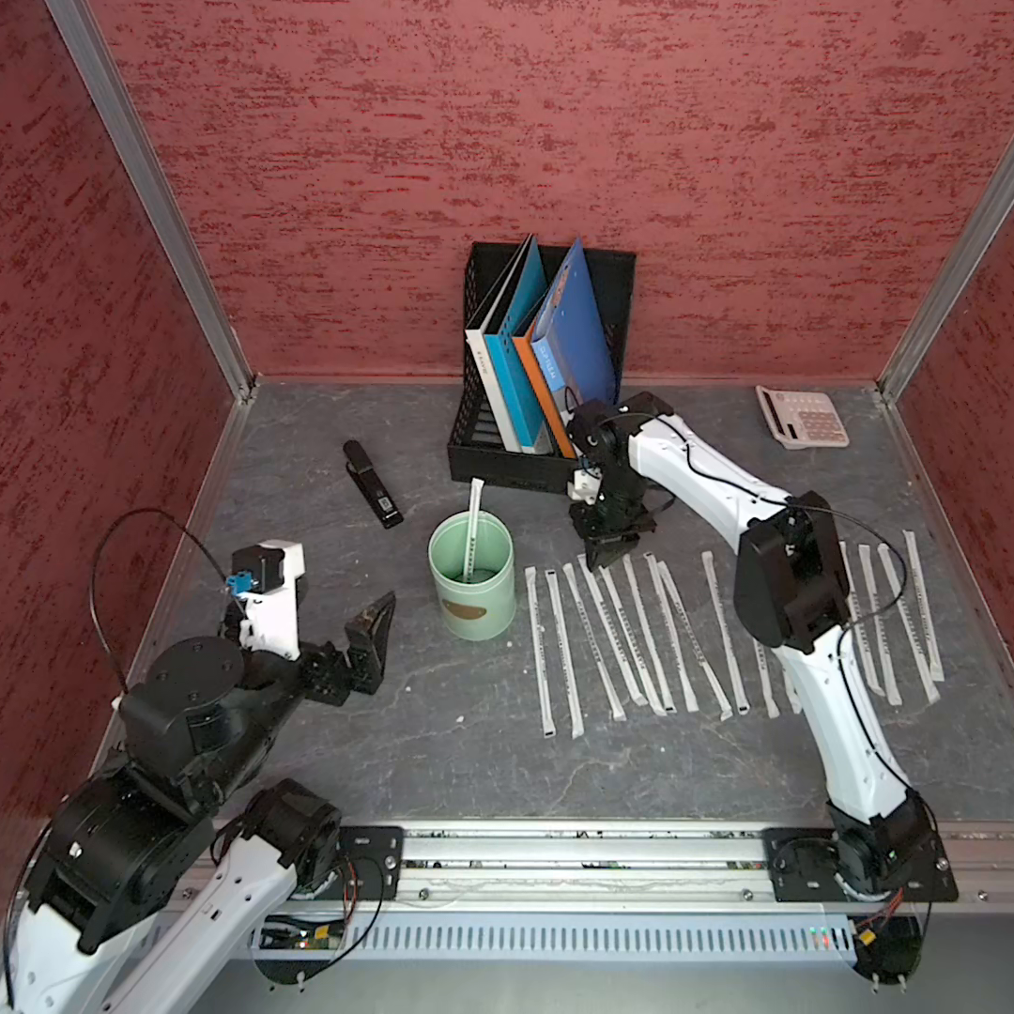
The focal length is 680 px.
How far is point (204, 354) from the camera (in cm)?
115.4
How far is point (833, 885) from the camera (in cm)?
74.0
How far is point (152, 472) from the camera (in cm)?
99.6
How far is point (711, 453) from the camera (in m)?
0.69
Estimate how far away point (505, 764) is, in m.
0.82
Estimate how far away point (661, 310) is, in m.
1.13
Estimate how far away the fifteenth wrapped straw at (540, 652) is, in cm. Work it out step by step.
Real size ≈ 23.7 cm
Opposite edges: (528, 565), (552, 739)
Size in the image = √((552 − 528)² + (739 − 565)²) = 176 px
Distance from the camera = focal length × real size / size in the image = 680 × 23.7 / 176 = 91.6 cm
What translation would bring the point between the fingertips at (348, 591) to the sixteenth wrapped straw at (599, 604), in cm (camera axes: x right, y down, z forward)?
26.7, 8.5, 31.3
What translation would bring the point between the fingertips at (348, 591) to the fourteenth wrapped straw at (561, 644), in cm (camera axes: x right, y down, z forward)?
21.2, 13.0, 27.2
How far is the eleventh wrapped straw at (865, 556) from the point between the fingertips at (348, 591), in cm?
75.8
